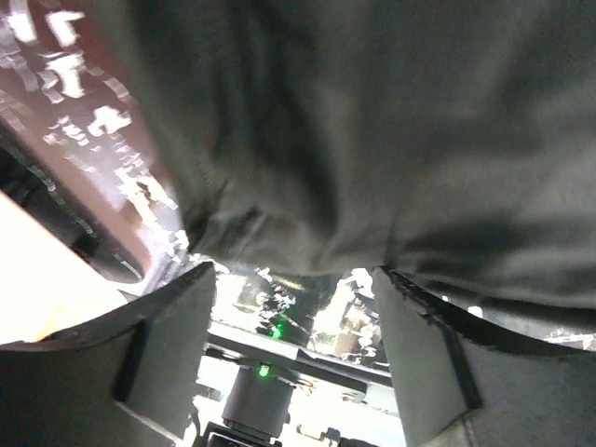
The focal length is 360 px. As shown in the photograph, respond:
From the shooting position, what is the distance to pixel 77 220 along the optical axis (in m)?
0.228

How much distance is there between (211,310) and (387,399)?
28.9 centimetres

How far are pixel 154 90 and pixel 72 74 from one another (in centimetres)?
3.4

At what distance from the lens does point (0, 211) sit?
21.2cm

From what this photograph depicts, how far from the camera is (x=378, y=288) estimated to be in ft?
0.459

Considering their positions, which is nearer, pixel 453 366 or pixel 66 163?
pixel 453 366

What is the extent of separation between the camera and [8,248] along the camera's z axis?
25.8cm

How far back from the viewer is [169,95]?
10.9cm

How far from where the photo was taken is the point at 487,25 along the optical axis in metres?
0.067

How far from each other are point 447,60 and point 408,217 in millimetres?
54

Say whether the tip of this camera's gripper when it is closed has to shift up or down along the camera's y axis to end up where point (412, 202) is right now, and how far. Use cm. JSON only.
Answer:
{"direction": "up", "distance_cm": 2.7}

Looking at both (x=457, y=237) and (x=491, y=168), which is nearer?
(x=491, y=168)

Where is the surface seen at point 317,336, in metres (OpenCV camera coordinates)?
(0.013, 0.082, 0.272)

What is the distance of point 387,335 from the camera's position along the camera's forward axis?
124 millimetres

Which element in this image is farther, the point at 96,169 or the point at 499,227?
the point at 96,169

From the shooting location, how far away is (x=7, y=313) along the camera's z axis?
1.051ft

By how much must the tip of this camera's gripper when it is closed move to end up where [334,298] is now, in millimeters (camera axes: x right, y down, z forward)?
(22, 21, 55)

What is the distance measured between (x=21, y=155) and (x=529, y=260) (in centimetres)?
22.4

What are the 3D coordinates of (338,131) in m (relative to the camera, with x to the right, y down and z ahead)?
(0.011, -0.026, 0.099)

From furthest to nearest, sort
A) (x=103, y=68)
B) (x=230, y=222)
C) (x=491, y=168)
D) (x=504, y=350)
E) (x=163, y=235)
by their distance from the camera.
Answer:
1. (x=163, y=235)
2. (x=230, y=222)
3. (x=103, y=68)
4. (x=491, y=168)
5. (x=504, y=350)

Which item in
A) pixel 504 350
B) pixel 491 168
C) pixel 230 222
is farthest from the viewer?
pixel 230 222

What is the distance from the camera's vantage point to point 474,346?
2.66 inches

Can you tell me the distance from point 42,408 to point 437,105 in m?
0.094

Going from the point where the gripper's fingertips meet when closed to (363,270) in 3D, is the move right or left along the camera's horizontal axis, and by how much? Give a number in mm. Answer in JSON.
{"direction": "right", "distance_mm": 31}

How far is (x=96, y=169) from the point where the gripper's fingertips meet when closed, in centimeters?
10.4

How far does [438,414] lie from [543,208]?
61 mm

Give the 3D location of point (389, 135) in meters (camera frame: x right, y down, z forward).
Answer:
(0.024, -0.024, 0.096)
